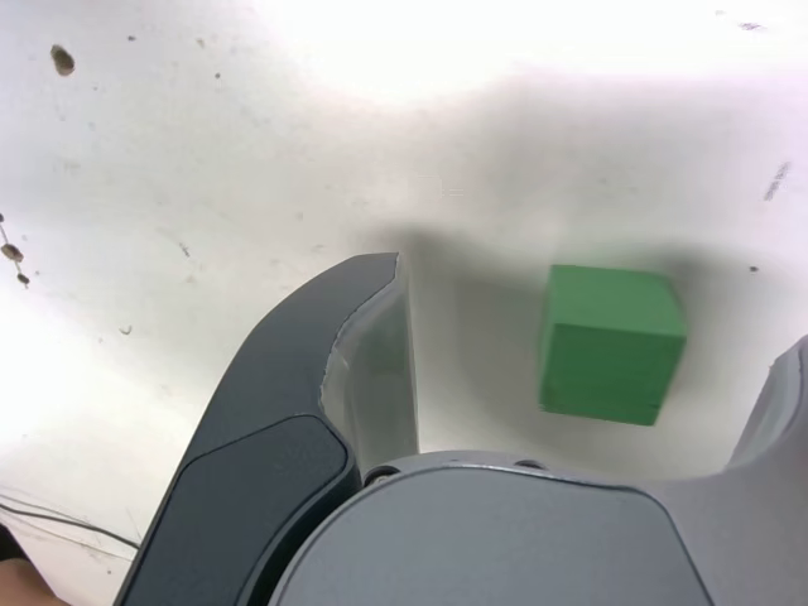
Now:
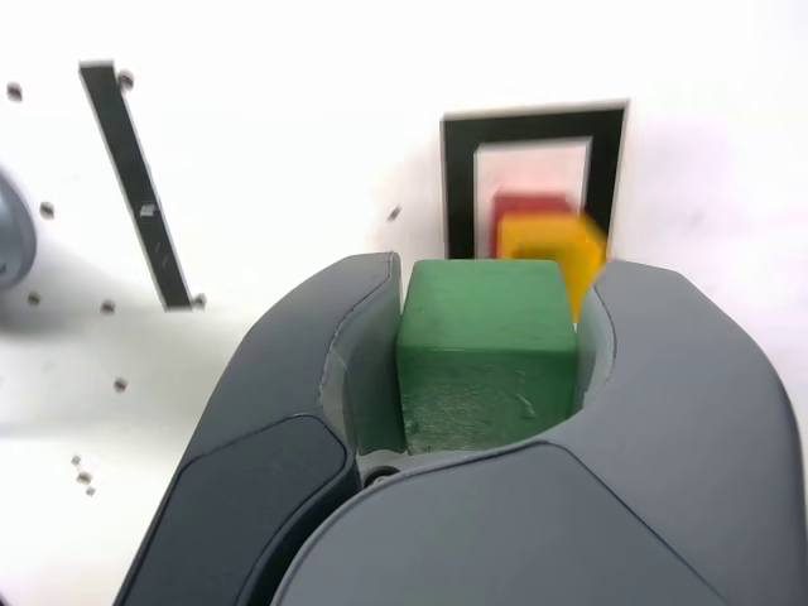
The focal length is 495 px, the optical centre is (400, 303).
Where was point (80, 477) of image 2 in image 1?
[5, 249]
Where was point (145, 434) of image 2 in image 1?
[107, 183]
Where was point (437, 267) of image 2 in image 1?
moved
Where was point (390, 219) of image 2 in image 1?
out of view
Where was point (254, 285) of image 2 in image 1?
out of view
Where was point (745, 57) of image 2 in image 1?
out of view
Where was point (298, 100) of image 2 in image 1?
out of view
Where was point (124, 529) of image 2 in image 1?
[73, 353]
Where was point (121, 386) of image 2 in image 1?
[65, 63]
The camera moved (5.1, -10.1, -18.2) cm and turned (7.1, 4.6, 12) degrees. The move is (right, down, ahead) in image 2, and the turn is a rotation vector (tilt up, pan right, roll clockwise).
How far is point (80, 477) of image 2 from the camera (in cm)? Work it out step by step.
In image 1: (5, 249)
Lens distortion: small
Corrected for the turn = (5, 249) rotated by (-7.1, -4.6, -12) degrees = (-63, 402)
Parallax in x = -63 - 80 = -143 px
Pixels from centre = -63 - 400 = -463 px
Depth = (focal length · move right - pixels from centre · move ahead) / parallax = (495 · 5.1 - (-463) · (-18.2)) / (-143) = (2524.5 - 8426.6) / (-143) = -5902.1 / (-143) = 41.3 cm
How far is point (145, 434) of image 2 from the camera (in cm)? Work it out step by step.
In image 1: (107, 183)
Lens distortion: small
Corrected for the turn = (107, 183) rotated by (-7.1, -4.6, -12) degrees = (42, 311)
Parallax in y = 311 - 434 = -123 px
Pixels from centre = 311 - 303 = 8 px
Depth = (focal length · move down - pixels from centre · move ahead) / parallax = (495 · (-10.1) - 8 · (-18.2)) / (-123) = (-4999.5 - (-145.6)) / (-123) = -4853.9 / (-123) = 39.5 cm
